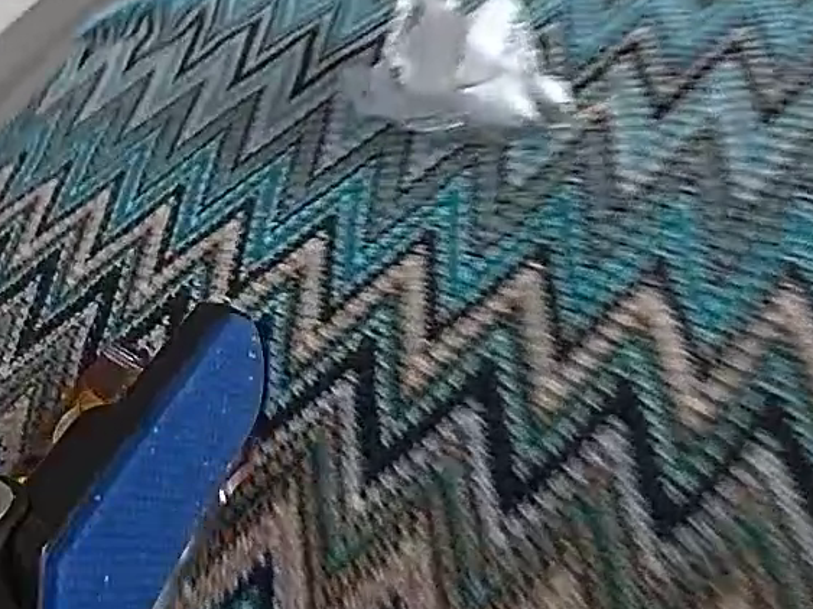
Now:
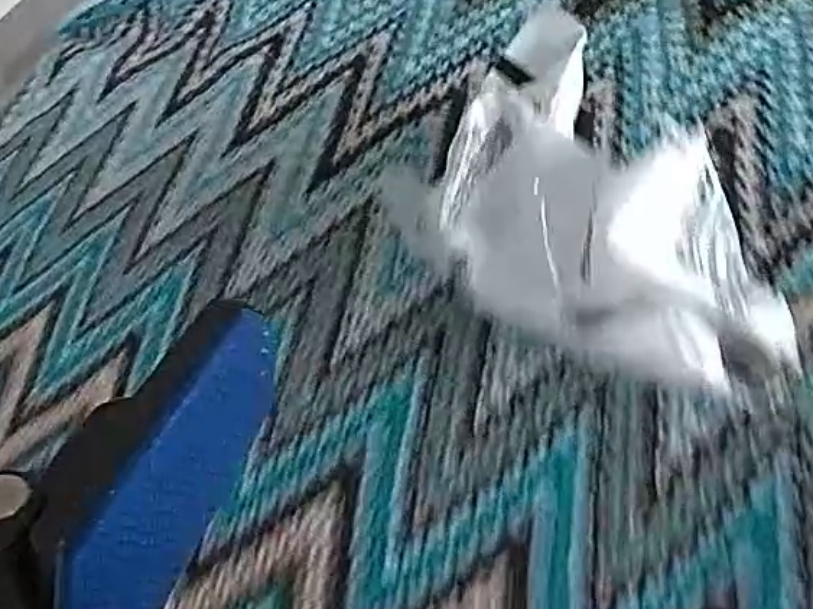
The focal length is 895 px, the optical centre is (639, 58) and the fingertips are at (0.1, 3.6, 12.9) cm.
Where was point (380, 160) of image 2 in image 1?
[331, 82]
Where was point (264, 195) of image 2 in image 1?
[253, 118]
